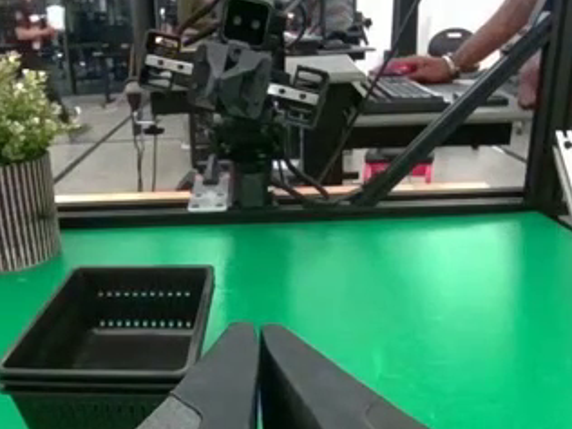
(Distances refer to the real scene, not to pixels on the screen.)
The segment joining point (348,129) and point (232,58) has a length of 497 millimeters.
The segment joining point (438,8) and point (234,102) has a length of 3983 millimeters.
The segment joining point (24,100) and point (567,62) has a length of 628 millimeters.
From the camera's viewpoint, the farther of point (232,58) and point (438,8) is point (438,8).
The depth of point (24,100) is 587 millimeters.
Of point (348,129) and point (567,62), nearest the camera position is point (567,62).
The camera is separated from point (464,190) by 849 millimeters.
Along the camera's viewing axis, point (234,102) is 560 millimeters out.
